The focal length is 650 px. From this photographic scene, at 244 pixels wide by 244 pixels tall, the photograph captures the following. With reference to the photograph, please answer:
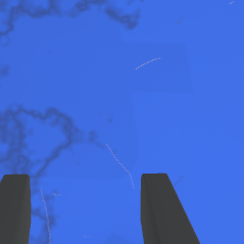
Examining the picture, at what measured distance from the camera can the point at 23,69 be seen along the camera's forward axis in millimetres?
211

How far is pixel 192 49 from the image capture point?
21.1 cm

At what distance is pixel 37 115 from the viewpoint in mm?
207

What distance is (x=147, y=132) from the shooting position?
0.204 metres

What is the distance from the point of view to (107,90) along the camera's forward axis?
208 mm
